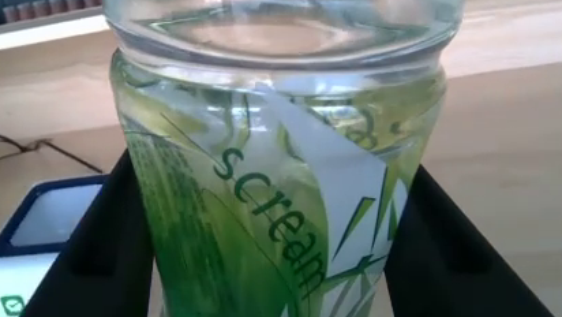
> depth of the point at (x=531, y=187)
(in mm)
~373mm.
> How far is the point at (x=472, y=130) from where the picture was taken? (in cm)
~47.6cm.
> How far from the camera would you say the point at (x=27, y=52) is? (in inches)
~24.0in.
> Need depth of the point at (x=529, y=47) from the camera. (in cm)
~62.1cm.
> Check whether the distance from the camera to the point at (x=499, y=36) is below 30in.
Yes.
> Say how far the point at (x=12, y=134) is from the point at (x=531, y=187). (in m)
~0.697m.
